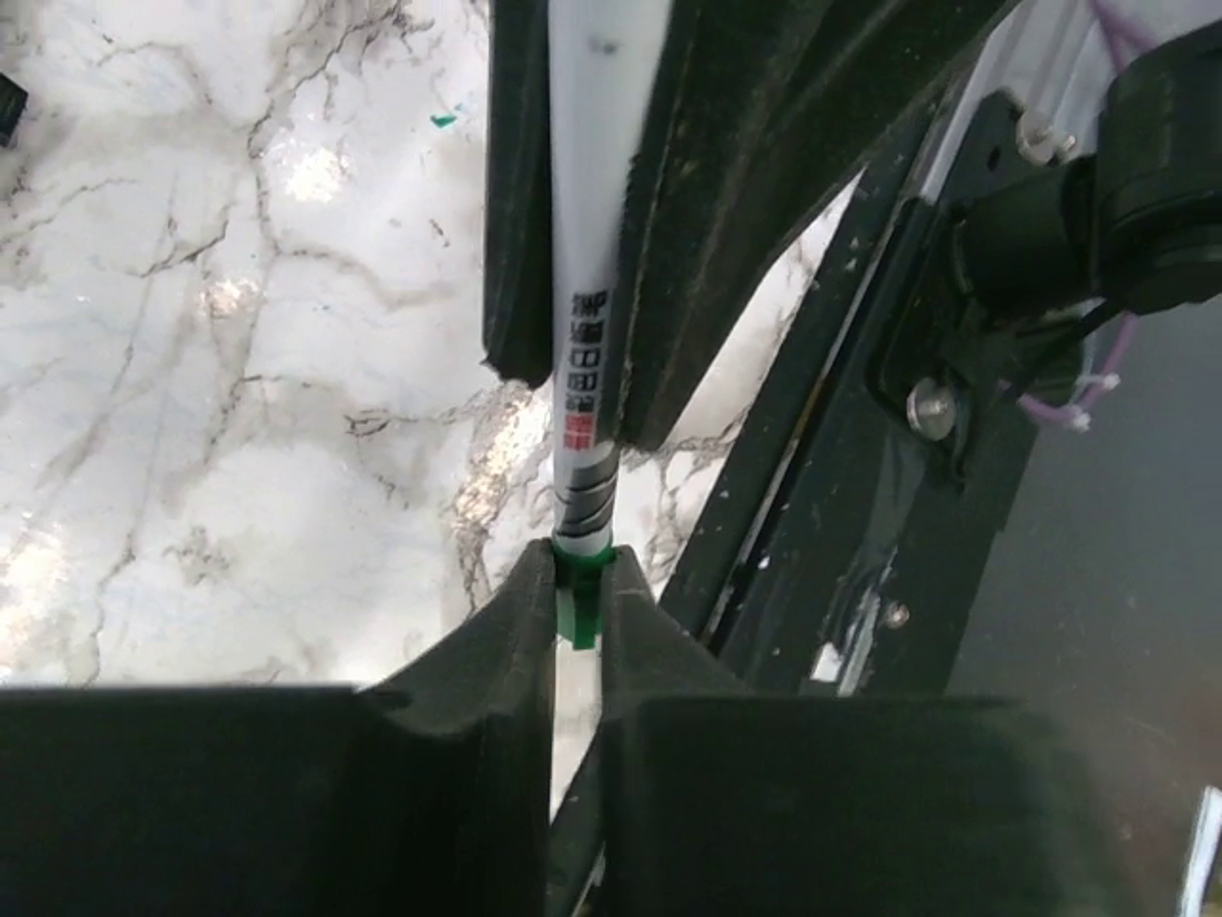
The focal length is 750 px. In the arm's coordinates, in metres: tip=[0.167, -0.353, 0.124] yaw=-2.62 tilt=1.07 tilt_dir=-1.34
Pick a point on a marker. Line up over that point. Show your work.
Marker: pixel (604, 42)
Where the gripper would land: (439, 562)
Error right in the image ≈ -0.040 m (measured parallel to the ground, though from here the point appears right of the landing spot)
Error up in the image ≈ 0.043 m
Image right, in the arm's axes = (cos(yaw), sin(yaw)) = (cos(-2.62), sin(-2.62)) = (-0.867, -0.498)
Image up, in the arm's axes = (-sin(yaw), cos(yaw)) = (0.498, -0.867)
Move = error right × image right + error up × image up = -0.040 × (-0.867, -0.498) + 0.043 × (0.498, -0.867) = (0.056, -0.017) m
Target = tip + move = (0.167, -0.353) + (0.056, -0.017) = (0.223, -0.370) m
Length of the move = √(0.056² + (-0.017)²) = 0.059 m
Lined up before moving (within 0.02 m)? 0.059 ≥ 0.02, so no
